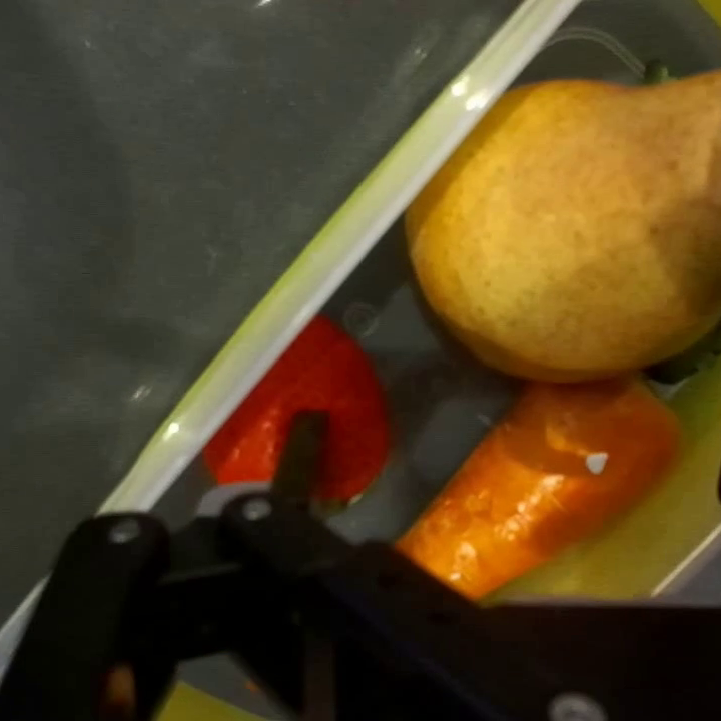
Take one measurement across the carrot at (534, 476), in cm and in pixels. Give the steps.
Real span ≈ 3.4 cm
Endpoints: (485, 437), (597, 528)
Apparent span = √((597 − 485)² + (528 − 437)²) = 144 px
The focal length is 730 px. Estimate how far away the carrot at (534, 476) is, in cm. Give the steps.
Depth = focal length × real span / apparent span = 730 × 3.4 / 144 = 17.2 cm
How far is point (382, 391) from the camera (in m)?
0.204
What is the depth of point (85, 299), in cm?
18.8
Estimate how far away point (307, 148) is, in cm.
18.4
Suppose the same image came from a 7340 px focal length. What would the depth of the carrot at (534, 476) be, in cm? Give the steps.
Depth = focal length × real span / apparent span = 7340 × 3.4 / 144 = 173.3 cm
